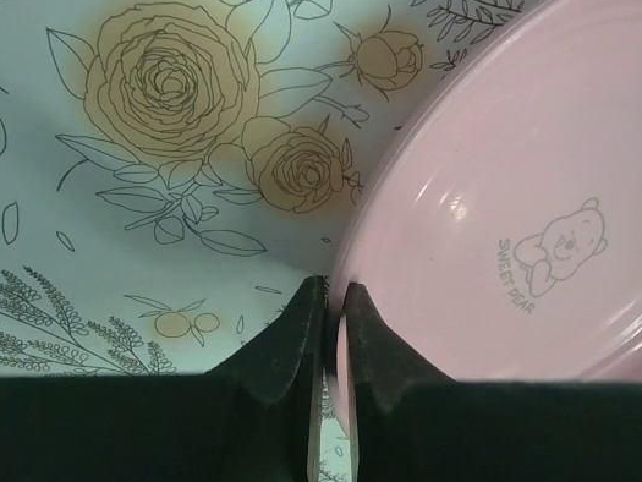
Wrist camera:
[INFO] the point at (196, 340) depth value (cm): 16.5
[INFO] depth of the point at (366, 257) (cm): 14.7
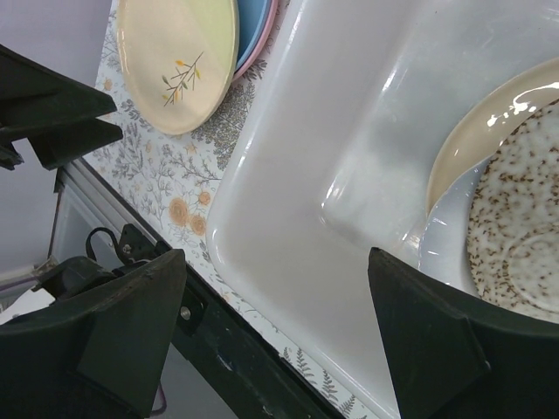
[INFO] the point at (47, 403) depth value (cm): 6.5
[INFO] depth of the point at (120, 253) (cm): 56.3
